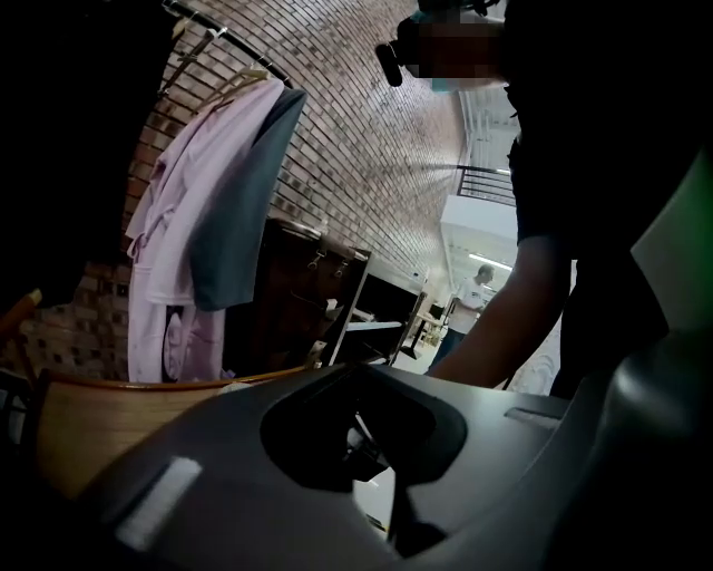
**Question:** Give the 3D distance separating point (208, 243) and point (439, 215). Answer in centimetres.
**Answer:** 332.3 centimetres

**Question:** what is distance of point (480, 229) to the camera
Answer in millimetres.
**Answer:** 2491 millimetres

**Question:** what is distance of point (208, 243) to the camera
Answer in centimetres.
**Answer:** 22.2 centimetres

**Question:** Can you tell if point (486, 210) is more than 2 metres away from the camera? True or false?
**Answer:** true

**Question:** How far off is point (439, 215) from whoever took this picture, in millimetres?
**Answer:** 2782 millimetres

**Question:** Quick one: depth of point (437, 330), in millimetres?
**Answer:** 3989 millimetres

